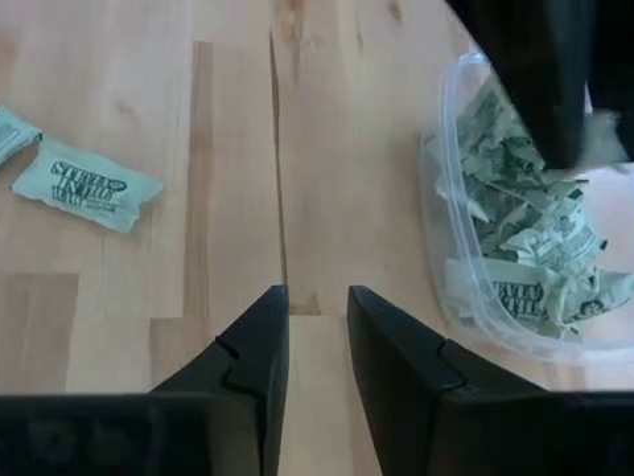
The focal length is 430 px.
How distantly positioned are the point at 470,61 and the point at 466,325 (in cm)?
12.7

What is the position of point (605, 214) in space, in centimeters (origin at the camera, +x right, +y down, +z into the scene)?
(16.4, -1.3, 25.5)

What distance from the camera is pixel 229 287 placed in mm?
188

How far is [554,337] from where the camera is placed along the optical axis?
0.564 feet

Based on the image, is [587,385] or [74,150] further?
[587,385]

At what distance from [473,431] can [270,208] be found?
0.533 feet

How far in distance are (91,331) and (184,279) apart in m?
0.042

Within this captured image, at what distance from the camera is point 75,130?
0.198m

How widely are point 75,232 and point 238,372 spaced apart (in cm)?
15.1

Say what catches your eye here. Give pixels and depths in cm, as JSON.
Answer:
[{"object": "pale sachet", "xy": [601, 132], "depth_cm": 14.5}]

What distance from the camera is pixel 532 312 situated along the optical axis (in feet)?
0.596

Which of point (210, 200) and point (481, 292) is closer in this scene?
point (481, 292)

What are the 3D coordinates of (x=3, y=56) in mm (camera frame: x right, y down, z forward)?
(-158, -91, 203)

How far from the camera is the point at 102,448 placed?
0.114 feet

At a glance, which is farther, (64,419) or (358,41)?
(358,41)

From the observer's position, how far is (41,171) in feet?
0.589

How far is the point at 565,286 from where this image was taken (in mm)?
175

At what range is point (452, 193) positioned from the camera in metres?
0.183
